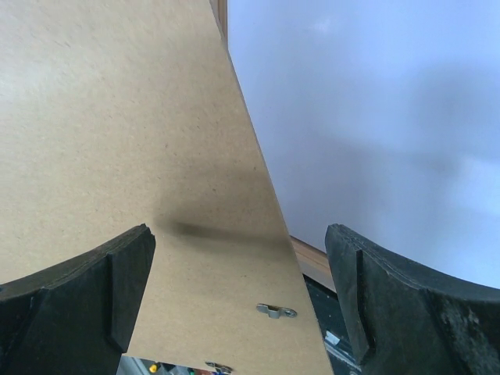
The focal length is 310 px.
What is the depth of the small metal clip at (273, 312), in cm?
17.1
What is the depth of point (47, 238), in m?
0.202
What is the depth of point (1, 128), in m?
0.150
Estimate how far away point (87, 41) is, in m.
0.111
